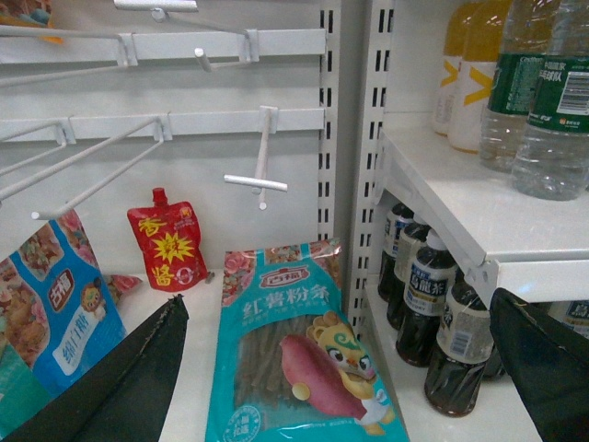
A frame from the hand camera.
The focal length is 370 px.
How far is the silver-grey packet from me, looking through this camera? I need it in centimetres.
Not in view
As seen in the photo, which lies farther from the camera: the point at (463, 395) or the point at (408, 328)?
The point at (408, 328)
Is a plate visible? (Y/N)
N
At which pixel can you see the red pouch, and how far away, in centimetres?
(167, 241), 56.7 cm
